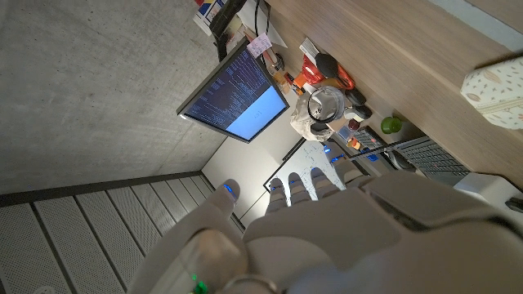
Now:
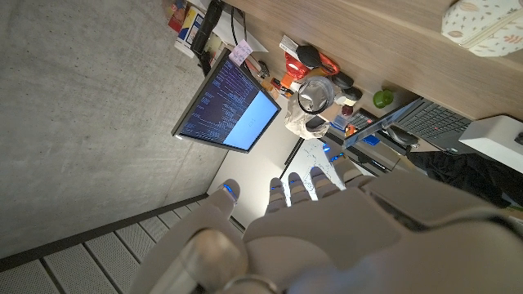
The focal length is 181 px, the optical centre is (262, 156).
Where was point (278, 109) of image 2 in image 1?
[286, 106]
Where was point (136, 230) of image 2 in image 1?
[127, 194]
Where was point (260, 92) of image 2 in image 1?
[271, 87]
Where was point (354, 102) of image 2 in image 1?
[362, 119]
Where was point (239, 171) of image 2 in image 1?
[237, 158]
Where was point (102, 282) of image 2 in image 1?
[88, 237]
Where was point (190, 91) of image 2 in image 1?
[202, 67]
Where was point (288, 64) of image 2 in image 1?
[304, 67]
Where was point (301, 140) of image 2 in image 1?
[303, 139]
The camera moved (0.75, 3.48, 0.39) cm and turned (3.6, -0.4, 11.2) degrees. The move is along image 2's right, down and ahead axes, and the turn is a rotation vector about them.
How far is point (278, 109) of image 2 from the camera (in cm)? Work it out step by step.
Same point in image 1: (286, 106)
Lens distortion: small
Without the rotation = (286, 106) rotated by (-3.6, 0.4, -11.2) degrees = (278, 114)
Disparity in y = 114 - 109 = 5 px, too small to triangulate
Depth ≈ 119.2 cm
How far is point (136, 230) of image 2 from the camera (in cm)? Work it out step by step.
Same point in image 1: (127, 194)
Lens distortion: small, but non-square pixels can throw off triangulation
Depth ≈ 154.7 cm
